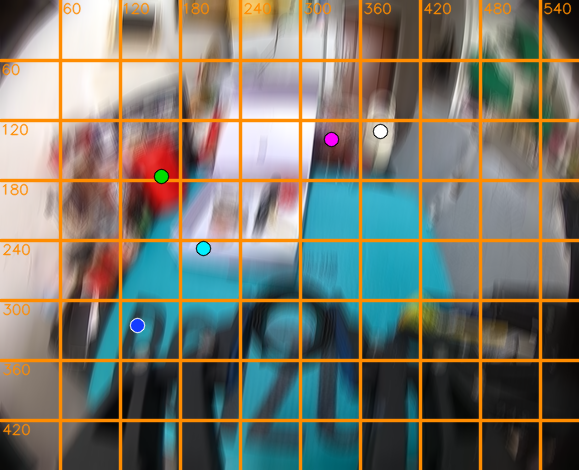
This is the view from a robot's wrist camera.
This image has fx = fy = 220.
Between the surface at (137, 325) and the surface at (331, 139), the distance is 61.7cm.
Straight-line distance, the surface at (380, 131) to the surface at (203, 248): 53.9cm.
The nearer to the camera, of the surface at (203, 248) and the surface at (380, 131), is the surface at (203, 248).
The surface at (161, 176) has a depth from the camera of 41.0cm.
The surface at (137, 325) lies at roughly 29.5cm from the camera.
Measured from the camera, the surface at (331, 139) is 54.7cm away.
